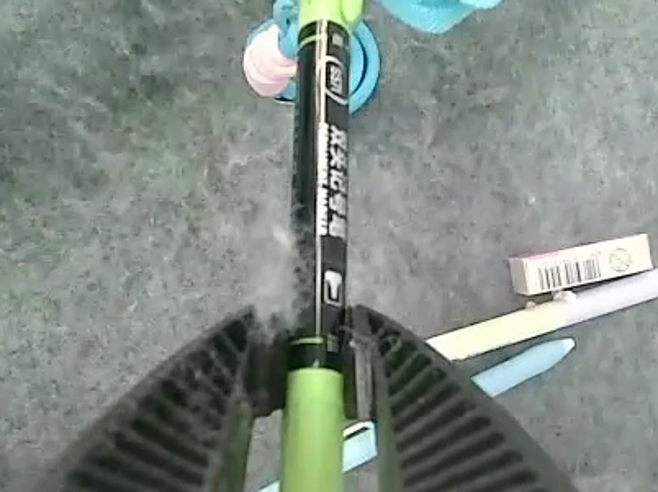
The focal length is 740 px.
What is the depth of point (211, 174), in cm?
28.9
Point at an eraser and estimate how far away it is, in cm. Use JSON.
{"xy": [580, 265], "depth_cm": 31.2}
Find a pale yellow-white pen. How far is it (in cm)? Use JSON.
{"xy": [565, 311], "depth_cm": 31.6}
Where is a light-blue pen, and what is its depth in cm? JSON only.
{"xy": [516, 370], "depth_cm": 31.0}
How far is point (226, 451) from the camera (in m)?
0.096
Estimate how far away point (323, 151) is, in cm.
13.7
